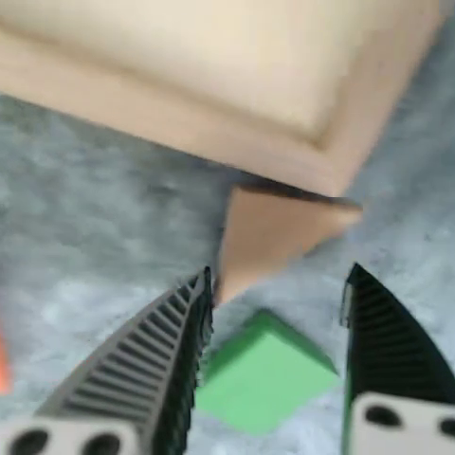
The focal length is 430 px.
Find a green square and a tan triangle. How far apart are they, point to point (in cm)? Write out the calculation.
Green square: pixel (263, 374), depth ≈ 13.6 cm
Tan triangle: pixel (276, 232), depth ≈ 11.8 cm
Difference in the image plane ≈ 4.5 cm
Depth difference = 13.6 - 11.8 = 1.8 cm
Distance = sqrt(difference in the image plane^2 + depth difference^2) = sqrt(4.5^2 + 1.8^2) = 4.8 cm
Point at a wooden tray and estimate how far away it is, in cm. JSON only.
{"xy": [237, 85], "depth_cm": 10.5}
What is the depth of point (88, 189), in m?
0.107
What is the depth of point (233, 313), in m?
0.134
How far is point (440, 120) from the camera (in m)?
0.119
